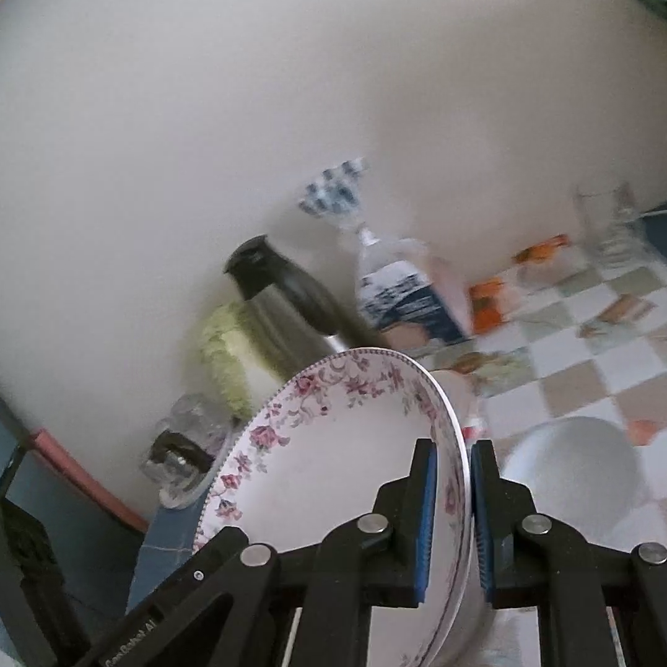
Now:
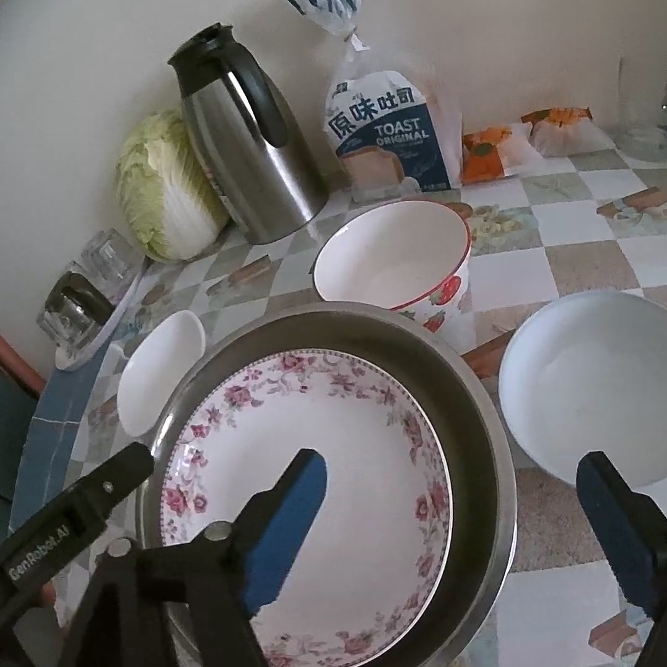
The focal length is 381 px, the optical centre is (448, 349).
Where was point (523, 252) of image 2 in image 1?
[523, 388]
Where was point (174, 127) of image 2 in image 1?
[241, 318]
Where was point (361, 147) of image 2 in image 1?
[392, 324]
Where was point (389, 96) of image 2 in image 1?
[402, 284]
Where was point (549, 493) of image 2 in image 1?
hidden
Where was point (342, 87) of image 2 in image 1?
[366, 281]
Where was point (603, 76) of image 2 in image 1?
[568, 200]
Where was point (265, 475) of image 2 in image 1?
hidden
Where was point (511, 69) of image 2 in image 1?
[493, 221]
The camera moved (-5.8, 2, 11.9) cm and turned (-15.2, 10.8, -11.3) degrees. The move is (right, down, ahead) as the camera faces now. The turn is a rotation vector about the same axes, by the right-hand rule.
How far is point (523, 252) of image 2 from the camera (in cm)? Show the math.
In image 1: (523, 388)
Lens distortion: small
Without the rotation = (523, 388) rotated by (15.2, -10.8, 11.3) degrees = (451, 294)
Parallax in x = 451 - 523 = -72 px
Pixels from centre = 451 - 448 = 3 px
Depth = (focal length * move right - pixels from centre * move ahead) / parallax = (381 * (-5.8) - 3 * 11.9) / (-72) = (-2209.8 - 35.7) / (-72) = -2245.5 / (-72) = 31.2 cm
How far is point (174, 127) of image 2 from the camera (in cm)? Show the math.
In image 1: (241, 318)
Lens distortion: too large to triangulate
Depth: about 31.4 cm
